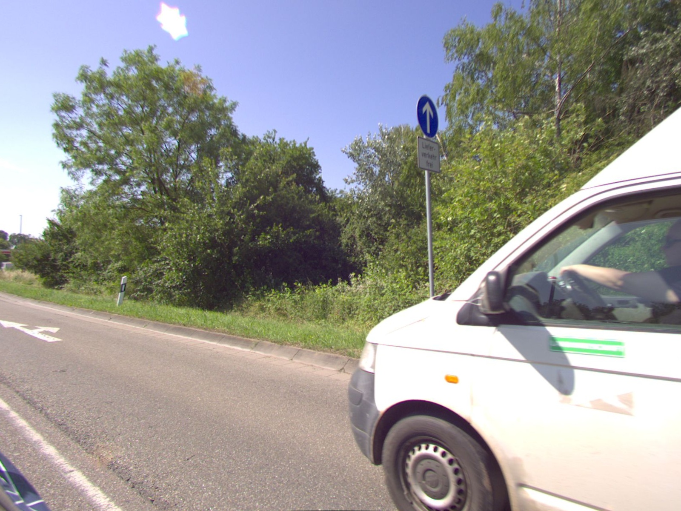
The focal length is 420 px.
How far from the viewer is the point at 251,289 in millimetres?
13413

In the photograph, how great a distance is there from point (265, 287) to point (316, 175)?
42.7 ft

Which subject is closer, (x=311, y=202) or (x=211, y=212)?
(x=211, y=212)

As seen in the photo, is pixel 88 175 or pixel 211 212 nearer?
pixel 211 212

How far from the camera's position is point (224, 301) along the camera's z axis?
1424 cm

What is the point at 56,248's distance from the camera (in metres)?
27.6

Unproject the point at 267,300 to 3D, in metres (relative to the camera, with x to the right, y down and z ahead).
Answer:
(-2.27, 1.34, 13.00)

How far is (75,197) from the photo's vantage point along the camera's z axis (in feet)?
50.7

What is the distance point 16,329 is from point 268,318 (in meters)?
5.84

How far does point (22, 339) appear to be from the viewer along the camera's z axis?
8.45m

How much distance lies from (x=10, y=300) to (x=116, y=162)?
27.0ft

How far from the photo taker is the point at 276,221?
17995 millimetres

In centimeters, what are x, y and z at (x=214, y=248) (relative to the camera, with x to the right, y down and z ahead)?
(-436, -22, 1448)

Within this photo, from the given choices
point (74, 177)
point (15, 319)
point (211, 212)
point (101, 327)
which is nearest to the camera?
point (101, 327)

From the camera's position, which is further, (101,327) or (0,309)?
(0,309)

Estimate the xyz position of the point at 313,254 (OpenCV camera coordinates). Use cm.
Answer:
(-135, -4, 2043)

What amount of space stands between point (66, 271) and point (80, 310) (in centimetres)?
1772

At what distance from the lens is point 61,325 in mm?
10279

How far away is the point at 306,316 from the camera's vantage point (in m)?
11.2

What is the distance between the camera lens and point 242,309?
12.9 meters

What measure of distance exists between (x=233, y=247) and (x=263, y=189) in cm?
500

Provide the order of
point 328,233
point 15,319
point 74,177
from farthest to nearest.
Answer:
point 328,233 → point 74,177 → point 15,319

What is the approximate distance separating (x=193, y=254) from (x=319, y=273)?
20.1ft
